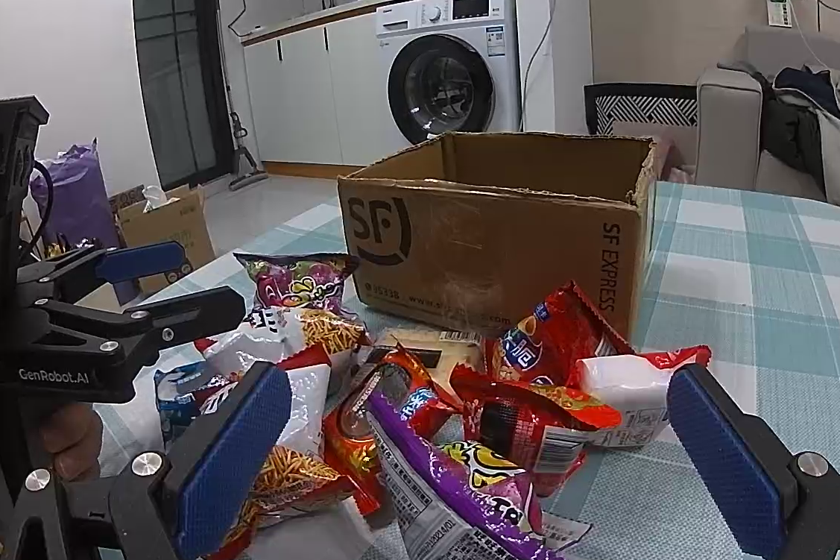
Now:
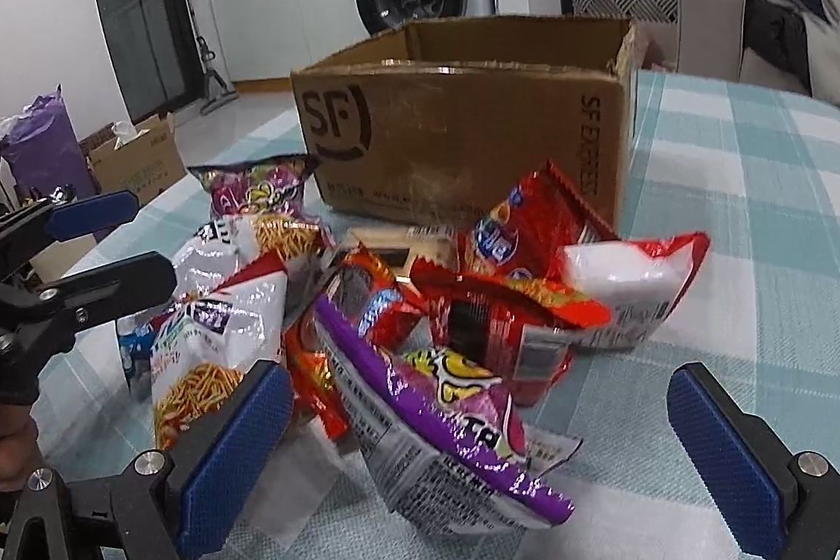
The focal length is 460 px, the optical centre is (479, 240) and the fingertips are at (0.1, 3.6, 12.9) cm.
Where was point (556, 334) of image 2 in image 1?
[573, 434]
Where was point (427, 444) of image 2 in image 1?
[461, 519]
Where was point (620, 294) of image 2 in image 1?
[630, 401]
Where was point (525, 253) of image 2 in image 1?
[548, 362]
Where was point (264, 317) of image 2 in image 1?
[308, 402]
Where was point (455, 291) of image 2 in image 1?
[487, 394]
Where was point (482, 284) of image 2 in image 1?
[511, 389]
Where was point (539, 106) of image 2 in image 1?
[565, 229]
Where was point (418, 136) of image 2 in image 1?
[454, 250]
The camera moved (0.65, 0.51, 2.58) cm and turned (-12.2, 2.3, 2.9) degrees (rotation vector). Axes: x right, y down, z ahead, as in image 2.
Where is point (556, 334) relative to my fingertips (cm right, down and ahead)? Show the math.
Match in image 1: (573, 434)
Lens distortion: too large to triangulate
Estimated depth: about 14.4 cm
Right of the camera = (x - centre x) * depth / focal length = (556 - 479) * 14.4 / 460 = 2.4 cm
Down from the camera = (y - centre y) * depth / focal length = (334 - 240) * 14.4 / 460 = 2.9 cm
From the fingertips = (right, down, depth) - fingertips = (2.4, 2.9, 14.4) - (0.1, 3.6, 12.9) = (2.3, -0.7, 1.5) cm
Between the fingers? no
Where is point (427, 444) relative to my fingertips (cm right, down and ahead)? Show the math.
Match in image 1: (461, 519)
Lens distortion: too large to triangulate
Estimated depth: about 10.6 cm
Right of the camera: about -1.3 cm
Down from the camera: about 5.1 cm
From the fingertips = (right, down, depth) - fingertips = (-1.3, 5.1, 10.6) - (0.1, 3.6, 12.9) = (-1.4, 1.5, -2.3) cm
Between the fingers? maybe
